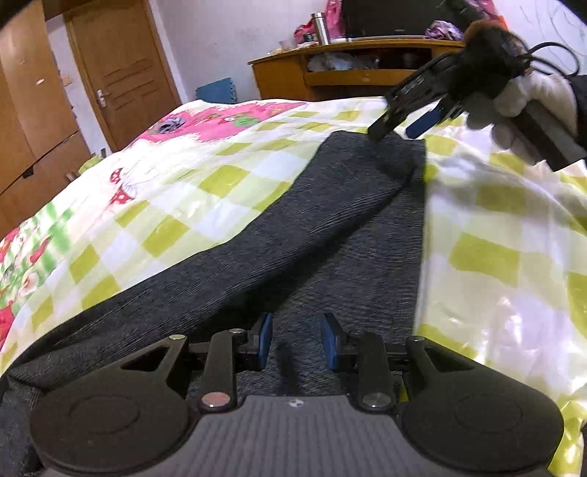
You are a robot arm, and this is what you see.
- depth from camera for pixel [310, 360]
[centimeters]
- 15.3 cm
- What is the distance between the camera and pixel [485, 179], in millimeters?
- 257 mm
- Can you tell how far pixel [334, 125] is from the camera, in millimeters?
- 441 mm
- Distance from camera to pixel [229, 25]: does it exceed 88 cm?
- Yes
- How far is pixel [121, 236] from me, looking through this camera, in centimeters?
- 33.1 cm
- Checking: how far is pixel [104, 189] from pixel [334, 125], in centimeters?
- 51.4 cm
